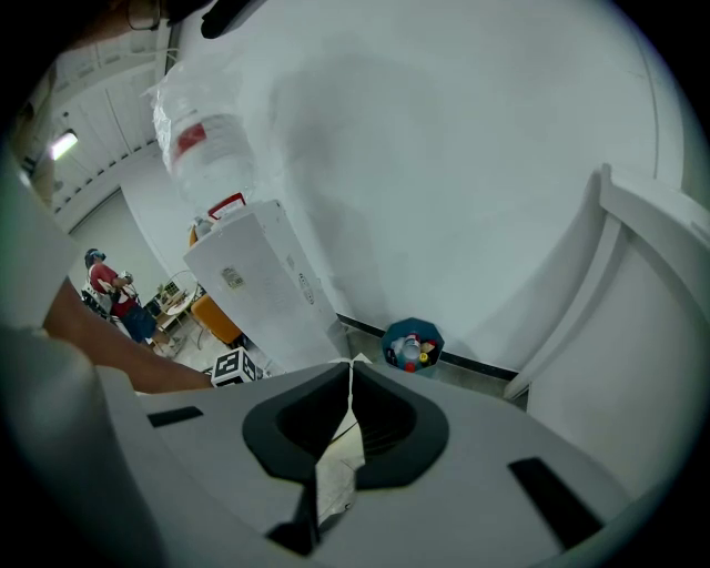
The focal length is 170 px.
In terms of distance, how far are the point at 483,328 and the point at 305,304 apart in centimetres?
59.9

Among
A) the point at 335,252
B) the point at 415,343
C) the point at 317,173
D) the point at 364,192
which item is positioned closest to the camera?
the point at 364,192

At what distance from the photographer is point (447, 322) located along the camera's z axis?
55.8 centimetres

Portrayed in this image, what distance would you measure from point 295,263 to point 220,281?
249mm

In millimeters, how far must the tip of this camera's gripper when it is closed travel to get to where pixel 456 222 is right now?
397

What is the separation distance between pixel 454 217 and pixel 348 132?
1.126 feet

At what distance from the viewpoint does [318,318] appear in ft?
1.989

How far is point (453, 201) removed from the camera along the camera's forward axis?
32.4 cm

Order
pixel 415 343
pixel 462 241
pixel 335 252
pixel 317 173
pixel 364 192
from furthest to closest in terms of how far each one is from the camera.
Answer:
1. pixel 335 252
2. pixel 415 343
3. pixel 317 173
4. pixel 364 192
5. pixel 462 241

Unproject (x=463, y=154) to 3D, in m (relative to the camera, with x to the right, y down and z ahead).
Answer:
(0.215, -0.257, 0.252)

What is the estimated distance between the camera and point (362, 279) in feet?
2.295

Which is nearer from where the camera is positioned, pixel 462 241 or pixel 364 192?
pixel 462 241

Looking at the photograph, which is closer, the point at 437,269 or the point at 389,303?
the point at 437,269

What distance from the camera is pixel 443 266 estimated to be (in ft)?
1.454

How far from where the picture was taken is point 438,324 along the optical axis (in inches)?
23.34

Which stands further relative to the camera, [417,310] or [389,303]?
[389,303]

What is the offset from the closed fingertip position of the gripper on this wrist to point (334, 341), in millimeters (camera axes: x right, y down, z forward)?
(-86, 203, 602)

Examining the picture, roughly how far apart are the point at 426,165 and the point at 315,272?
73.5cm

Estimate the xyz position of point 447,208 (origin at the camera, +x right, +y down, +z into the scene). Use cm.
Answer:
(21.4, -17.4, 34.2)

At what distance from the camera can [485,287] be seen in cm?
39.4

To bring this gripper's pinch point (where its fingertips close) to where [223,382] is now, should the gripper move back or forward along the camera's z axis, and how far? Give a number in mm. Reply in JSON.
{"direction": "forward", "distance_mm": 112}

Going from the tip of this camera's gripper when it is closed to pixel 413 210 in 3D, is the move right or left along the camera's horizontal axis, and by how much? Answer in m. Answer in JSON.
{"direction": "right", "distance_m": 0.154}

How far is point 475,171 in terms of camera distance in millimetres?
257

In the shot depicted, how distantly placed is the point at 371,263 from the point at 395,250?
0.127m

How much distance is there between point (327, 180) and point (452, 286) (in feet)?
1.674

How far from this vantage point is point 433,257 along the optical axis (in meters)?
0.446

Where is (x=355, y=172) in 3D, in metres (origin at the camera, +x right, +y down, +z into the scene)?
(0.000, -0.307, 0.416)
